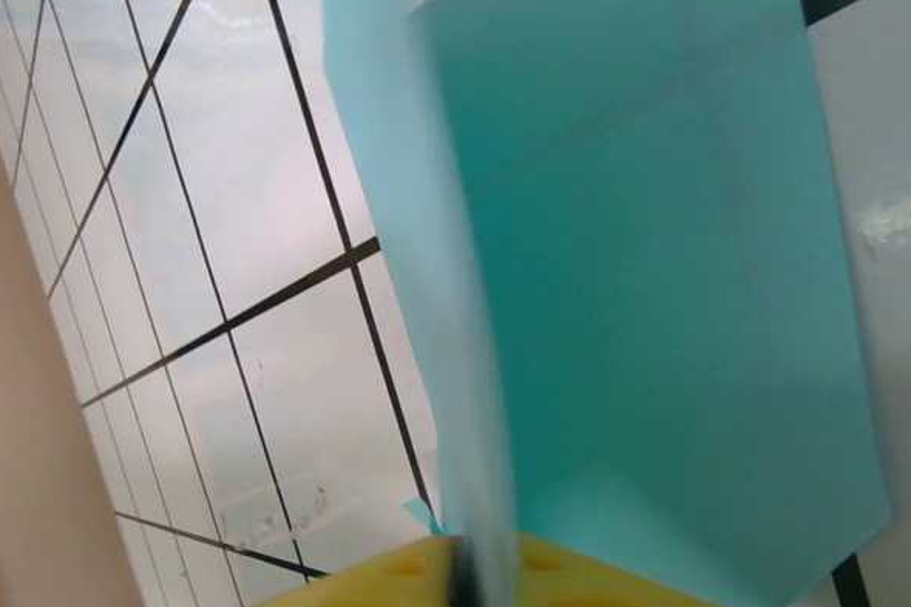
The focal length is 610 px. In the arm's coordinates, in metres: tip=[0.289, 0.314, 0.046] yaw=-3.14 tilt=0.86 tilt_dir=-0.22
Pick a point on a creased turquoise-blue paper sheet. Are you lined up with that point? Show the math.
Creased turquoise-blue paper sheet: at (607, 217)
Going straight down, the gripper lands at: (603, 488)
Offset right in the picture ≈ -0.002 m
Offset up in the picture ≈ 0.049 m
Picture right, in the arm's axes = (cos(yaw), sin(yaw)) = (cos(-3.14), sin(-3.14)) = (-1.000, -0.002)
Picture up, in the arm's axes = (-sin(yaw), cos(yaw)) = (0.002, -1.000)
Move = offset right × picture right + offset up × picture up = -0.002 × (-1.000, -0.002) + 0.049 × (0.002, -1.000) = (0.002, -0.049) m
Goal = tip + move = (0.289, 0.314) + (0.002, -0.049) = (0.291, 0.265) m
Distance to move = √(0.002² + (-0.049)²) = 0.049 m
Lined up (within 0.02 m)? 0.049 ≥ 0.02, so no
